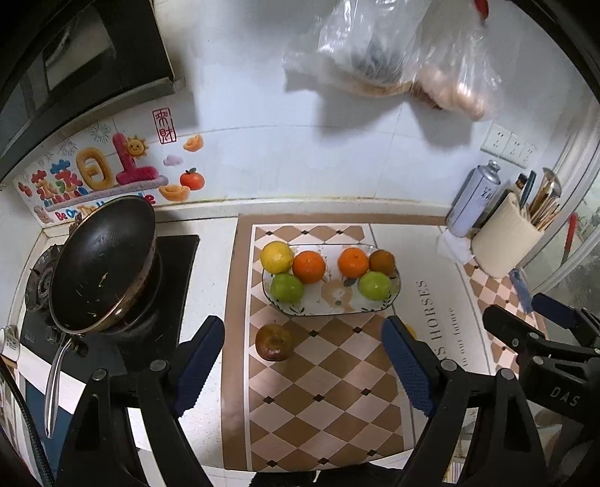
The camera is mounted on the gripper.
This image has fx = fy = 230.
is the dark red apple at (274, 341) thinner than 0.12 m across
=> yes
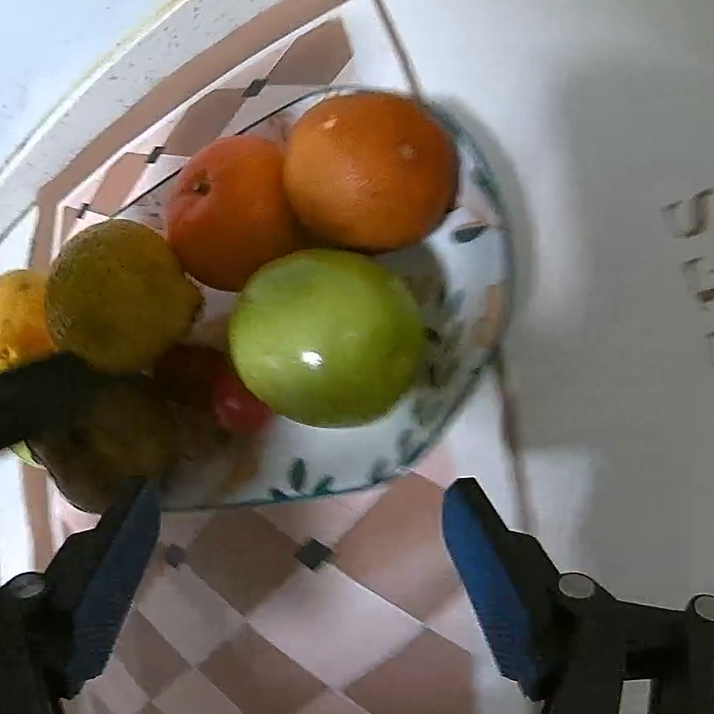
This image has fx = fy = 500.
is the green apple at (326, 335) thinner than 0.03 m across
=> no
